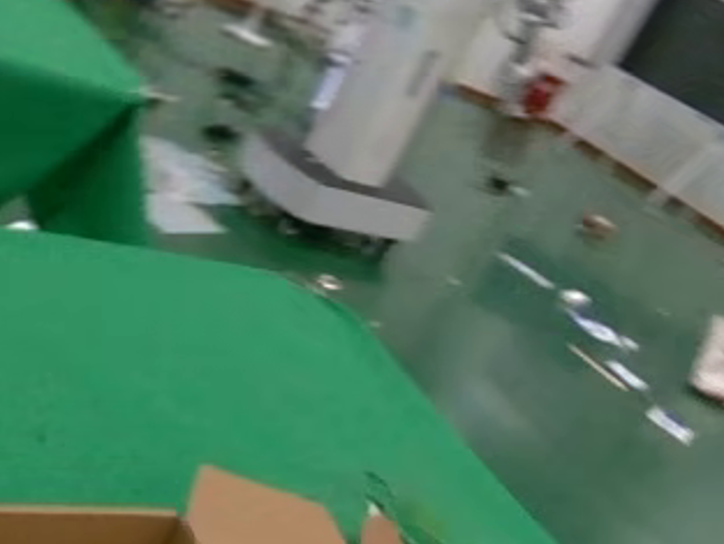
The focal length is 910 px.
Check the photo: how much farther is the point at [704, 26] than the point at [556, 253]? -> 8.0 feet
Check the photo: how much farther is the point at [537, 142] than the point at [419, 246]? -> 12.4 feet
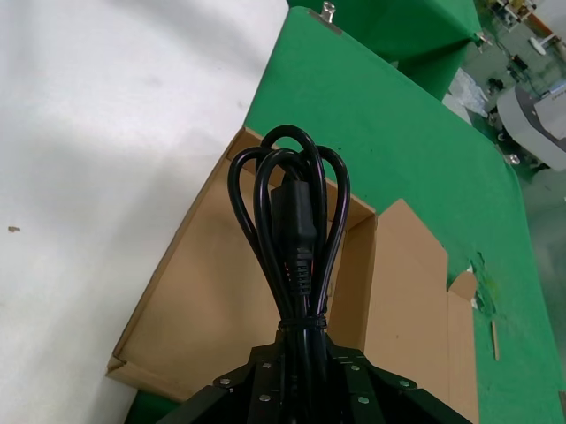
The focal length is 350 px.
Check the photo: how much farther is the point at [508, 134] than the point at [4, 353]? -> 8.2 feet
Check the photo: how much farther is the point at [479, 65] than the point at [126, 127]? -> 10.1 feet
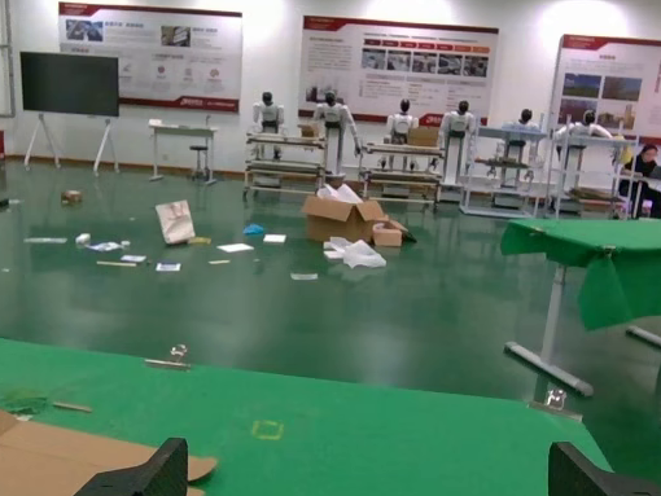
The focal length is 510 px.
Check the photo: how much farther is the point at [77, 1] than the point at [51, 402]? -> 21.8 feet
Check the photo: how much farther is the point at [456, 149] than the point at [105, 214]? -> 6.0 feet
